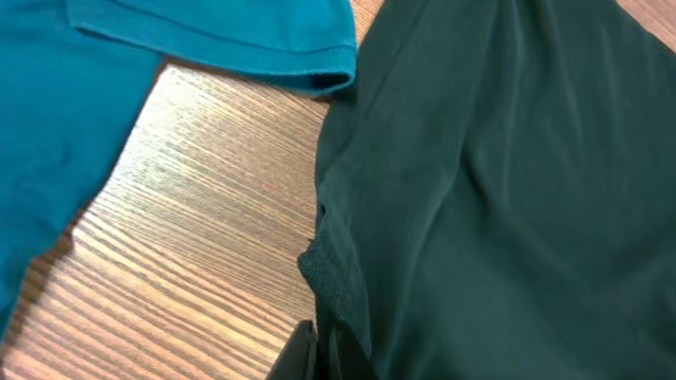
From the bright blue soft T-shirt seen at (x=46, y=115) to the plain black soft garment seen at (x=523, y=200) it is 313 mm.
The depth of the bright blue soft T-shirt seen at (x=46, y=115) is 208 mm.
From the camera's viewpoint, the farther of the plain black soft garment seen at (x=523, y=200) and the surface at (x=329, y=145) is the plain black soft garment seen at (x=523, y=200).
The estimated depth of the surface at (x=510, y=34) from the camera is 301 mm.
Looking through the camera, the surface at (x=631, y=367) is about 318 mm away.
In this image, the depth of the surface at (x=345, y=154) is roughly 260 mm.
The scene depth at the surface at (x=568, y=277) is 308 mm.
In the real scene, the surface at (x=451, y=362) and the surface at (x=451, y=244) are separated by 81 mm, point to point.
